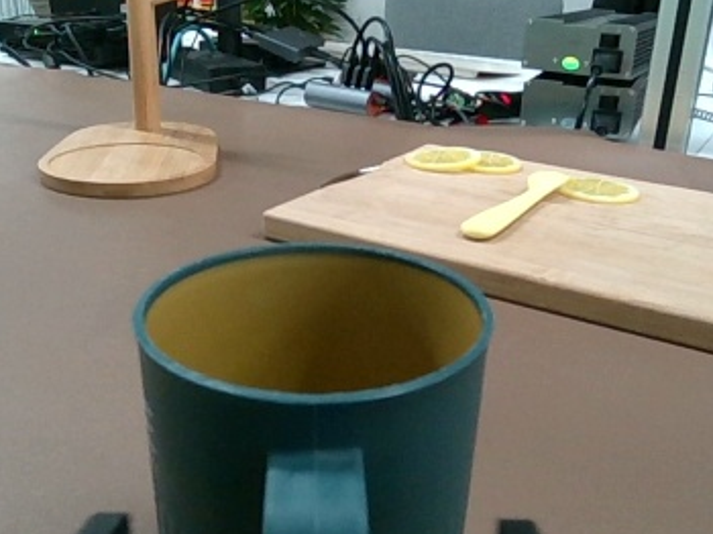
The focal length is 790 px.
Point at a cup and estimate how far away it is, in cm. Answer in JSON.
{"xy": [312, 369], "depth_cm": 22.9}
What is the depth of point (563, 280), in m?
0.415
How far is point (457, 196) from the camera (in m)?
0.547
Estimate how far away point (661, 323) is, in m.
0.388
